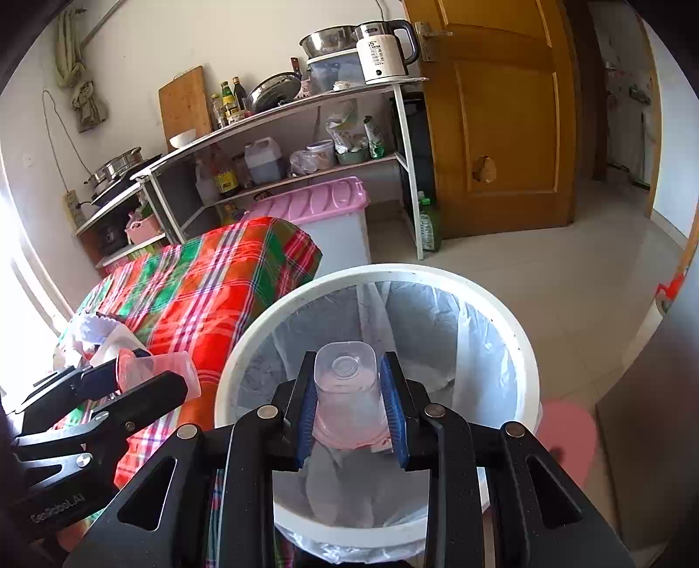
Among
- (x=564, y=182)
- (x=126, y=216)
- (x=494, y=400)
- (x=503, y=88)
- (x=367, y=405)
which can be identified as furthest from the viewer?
(x=126, y=216)

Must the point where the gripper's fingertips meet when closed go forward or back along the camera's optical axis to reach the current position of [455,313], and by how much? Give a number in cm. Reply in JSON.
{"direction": "forward", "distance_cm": 11.0}

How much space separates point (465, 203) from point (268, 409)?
118.8 centimetres

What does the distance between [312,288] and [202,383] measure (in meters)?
0.14

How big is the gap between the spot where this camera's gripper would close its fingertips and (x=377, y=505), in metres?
0.11

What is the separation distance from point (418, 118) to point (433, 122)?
3.89 inches

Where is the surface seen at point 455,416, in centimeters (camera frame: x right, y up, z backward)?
(3.4, -3.9, -7.5)

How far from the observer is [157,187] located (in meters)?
0.84

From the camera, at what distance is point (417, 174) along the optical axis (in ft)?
3.50

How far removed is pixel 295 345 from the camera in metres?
0.27

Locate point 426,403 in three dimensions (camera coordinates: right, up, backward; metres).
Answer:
(0.027, -0.037, -0.084)

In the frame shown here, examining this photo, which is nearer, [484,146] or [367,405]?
[367,405]

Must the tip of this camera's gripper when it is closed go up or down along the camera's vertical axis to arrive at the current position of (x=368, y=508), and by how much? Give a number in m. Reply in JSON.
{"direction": "down", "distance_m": 0.107}

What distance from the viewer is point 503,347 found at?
18.0 centimetres

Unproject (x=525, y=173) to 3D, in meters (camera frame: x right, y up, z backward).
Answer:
(0.792, 0.539, -0.917)

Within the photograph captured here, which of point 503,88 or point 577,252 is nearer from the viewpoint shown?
point 503,88

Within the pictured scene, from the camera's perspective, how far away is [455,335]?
0.25 metres

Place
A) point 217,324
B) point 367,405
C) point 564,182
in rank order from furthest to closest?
point 564,182, point 217,324, point 367,405

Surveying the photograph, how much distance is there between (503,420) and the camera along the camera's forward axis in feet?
0.49

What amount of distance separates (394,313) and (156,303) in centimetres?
33.7

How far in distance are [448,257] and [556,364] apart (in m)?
0.62

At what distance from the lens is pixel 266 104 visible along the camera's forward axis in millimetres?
773

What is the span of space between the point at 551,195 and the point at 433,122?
2.261 ft

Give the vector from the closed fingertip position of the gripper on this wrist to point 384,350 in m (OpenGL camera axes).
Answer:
(0.042, -0.028, -0.178)

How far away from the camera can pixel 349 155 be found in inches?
41.49

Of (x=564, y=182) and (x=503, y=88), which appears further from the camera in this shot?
(x=564, y=182)

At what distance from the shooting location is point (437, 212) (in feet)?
3.40
